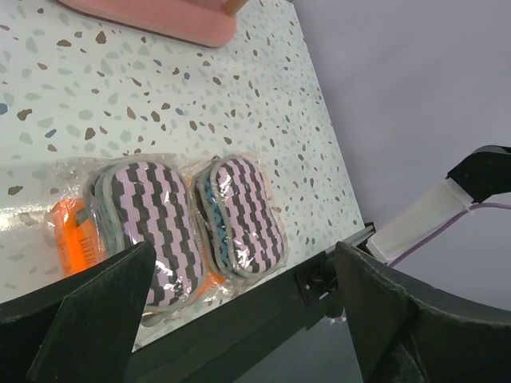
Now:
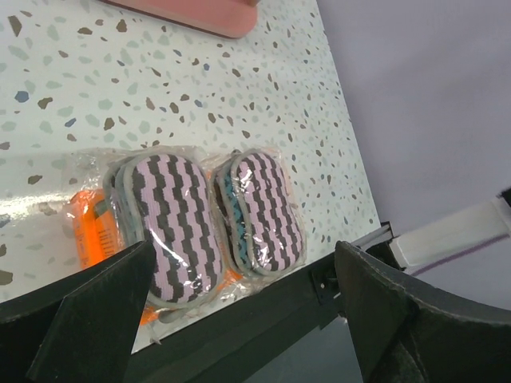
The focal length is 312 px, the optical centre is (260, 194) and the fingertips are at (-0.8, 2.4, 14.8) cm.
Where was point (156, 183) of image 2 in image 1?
[135, 190]
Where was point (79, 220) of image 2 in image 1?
[60, 229]
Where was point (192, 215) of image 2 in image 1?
[172, 220]
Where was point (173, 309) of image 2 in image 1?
[155, 313]
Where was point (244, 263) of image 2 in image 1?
[226, 266]
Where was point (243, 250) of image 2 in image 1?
[225, 254]
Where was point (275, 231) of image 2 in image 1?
[256, 234]
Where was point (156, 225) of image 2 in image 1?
[135, 231]
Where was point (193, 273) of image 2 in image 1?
[174, 276]
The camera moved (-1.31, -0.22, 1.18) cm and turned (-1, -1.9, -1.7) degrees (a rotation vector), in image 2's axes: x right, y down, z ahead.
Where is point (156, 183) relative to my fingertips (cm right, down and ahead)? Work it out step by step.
Match in image 1: (135, 190)
Lens distortion: small
With the camera's turn undone = (135, 190) rotated by (1, 1.9, 1.7) degrees = (147, 181)
Disparity in x = 147 - 156 = -9 px, too small to triangulate
Depth by eye ≈ 28.4 cm
Right of the camera = (x - centre x) · depth / focal length = (156 - 260) · 28.4 / 312 = -9.5 cm
Down from the camera = (y - centre y) · depth / focal length = (183 - 194) · 28.4 / 312 = -1.0 cm
Offset = (right, down, depth) - fingertips = (-9.5, -1.0, 28.4) - (-0.8, 2.4, 14.8) = (-8.7, -3.4, 13.6) cm
Would the fingertips close on that exact spot? no
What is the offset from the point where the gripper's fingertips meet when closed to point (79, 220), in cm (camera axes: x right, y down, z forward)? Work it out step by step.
Match in image 1: (60, 229)
Lens distortion: small
With the camera's turn undone = (60, 229) rotated by (1, 1.9, 1.7) degrees = (74, 217)
Disparity in x = 74 - 79 = -5 px, too small to triangulate
Depth by eye ≈ 33.9 cm
Right of the camera ≈ -19.9 cm
Down from the camera ≈ 2.9 cm
Offset = (right, down, depth) - fingertips = (-19.9, 2.9, 33.9) - (-0.8, 2.4, 14.8) = (-19.1, 0.5, 19.1) cm
Would the fingertips close on that exact spot? no
